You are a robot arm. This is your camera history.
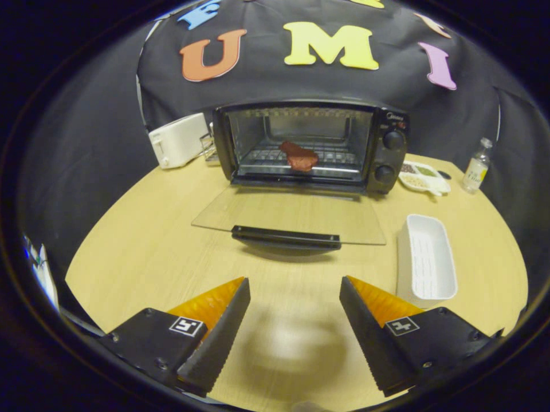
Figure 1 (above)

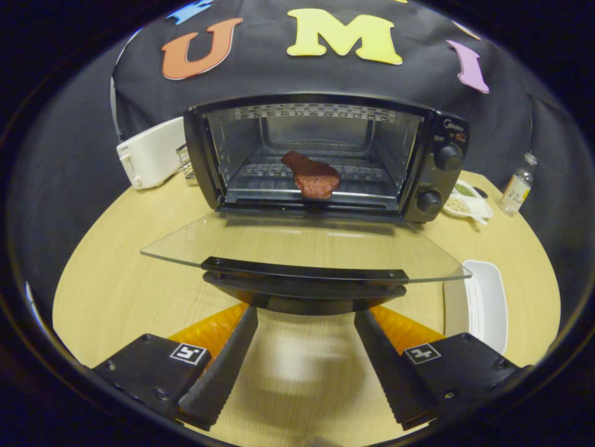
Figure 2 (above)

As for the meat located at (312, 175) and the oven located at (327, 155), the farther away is the oven.
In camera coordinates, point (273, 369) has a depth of 13.5 centimeters.
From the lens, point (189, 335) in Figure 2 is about 8.3 centimeters away.
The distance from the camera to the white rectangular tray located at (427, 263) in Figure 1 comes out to 18.7 centimeters.
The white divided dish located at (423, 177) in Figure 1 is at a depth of 36.6 centimeters.
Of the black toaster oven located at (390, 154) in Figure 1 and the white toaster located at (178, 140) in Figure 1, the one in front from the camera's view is the black toaster oven.
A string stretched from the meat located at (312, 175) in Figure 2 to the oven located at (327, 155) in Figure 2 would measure 16.3 centimeters.
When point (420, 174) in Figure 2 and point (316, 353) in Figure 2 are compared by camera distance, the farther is point (420, 174) in Figure 2.
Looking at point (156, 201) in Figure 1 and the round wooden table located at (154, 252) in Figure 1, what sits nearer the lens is the round wooden table located at (154, 252) in Figure 1.
